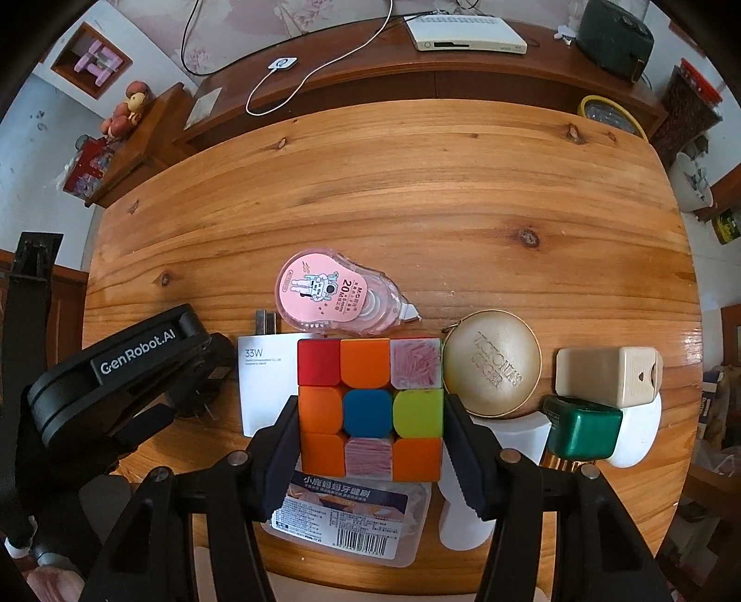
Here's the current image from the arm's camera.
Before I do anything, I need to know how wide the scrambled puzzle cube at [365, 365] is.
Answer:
about 52 millimetres
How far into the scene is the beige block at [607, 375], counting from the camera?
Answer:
about 86 millimetres
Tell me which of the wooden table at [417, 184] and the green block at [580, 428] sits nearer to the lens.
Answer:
the green block
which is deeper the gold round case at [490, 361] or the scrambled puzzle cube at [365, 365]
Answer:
the gold round case
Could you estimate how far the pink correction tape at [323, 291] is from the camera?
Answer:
about 144 millimetres
